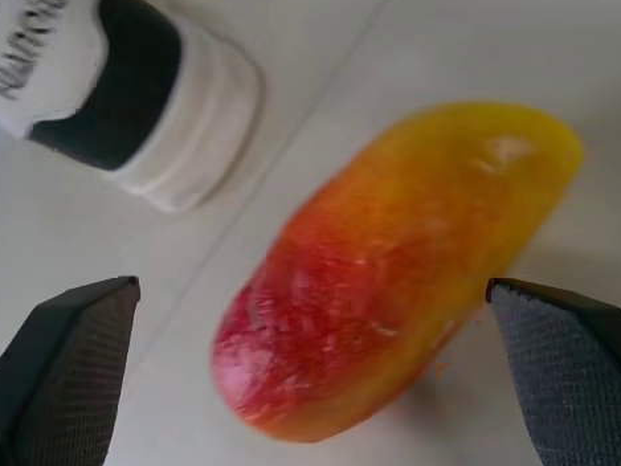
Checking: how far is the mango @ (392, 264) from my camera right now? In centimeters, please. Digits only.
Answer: 11.4
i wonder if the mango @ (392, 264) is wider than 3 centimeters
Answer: Yes
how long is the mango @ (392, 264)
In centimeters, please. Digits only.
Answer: 10.2
